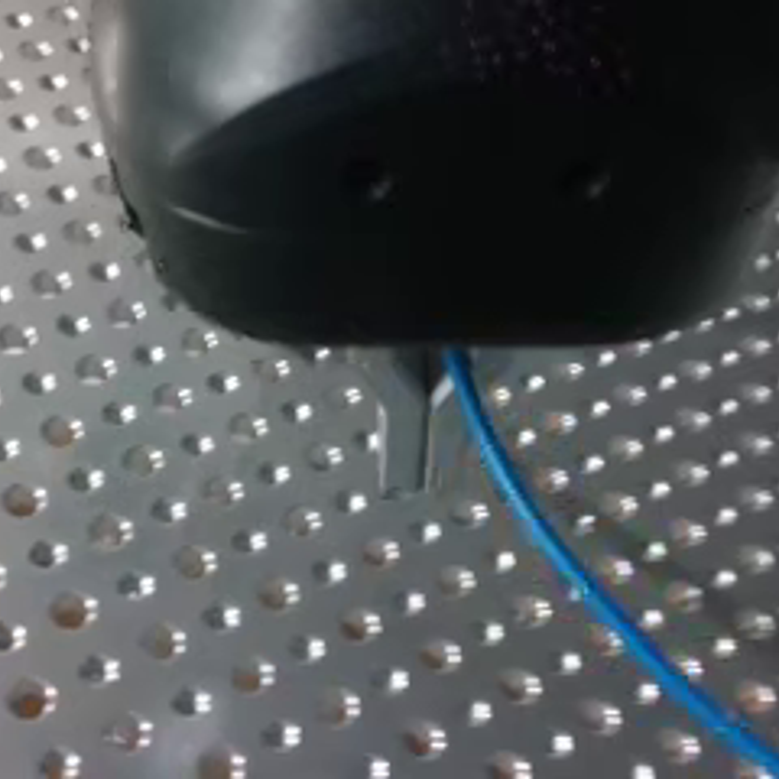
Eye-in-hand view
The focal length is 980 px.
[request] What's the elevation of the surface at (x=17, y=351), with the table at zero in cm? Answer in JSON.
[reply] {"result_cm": 0.0}
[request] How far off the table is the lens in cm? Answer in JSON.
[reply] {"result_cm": 20.7}
